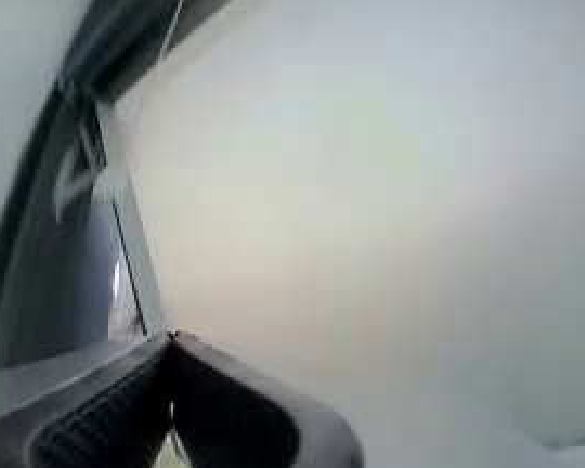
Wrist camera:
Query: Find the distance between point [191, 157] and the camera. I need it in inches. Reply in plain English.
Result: The depth of point [191, 157] is 20.5 inches.
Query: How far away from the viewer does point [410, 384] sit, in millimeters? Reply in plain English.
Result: The distance from the camera to point [410, 384] is 403 millimeters.
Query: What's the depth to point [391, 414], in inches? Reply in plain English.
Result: In camera coordinates, point [391, 414] has a depth of 16.3 inches.
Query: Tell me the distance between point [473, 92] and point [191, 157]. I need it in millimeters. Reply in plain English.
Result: The straight-line distance between point [473, 92] and point [191, 157] is 411 millimeters.
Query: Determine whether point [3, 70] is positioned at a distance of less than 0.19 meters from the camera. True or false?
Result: False
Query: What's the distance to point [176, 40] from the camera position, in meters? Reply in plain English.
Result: The range from the camera to point [176, 40] is 0.485 meters.
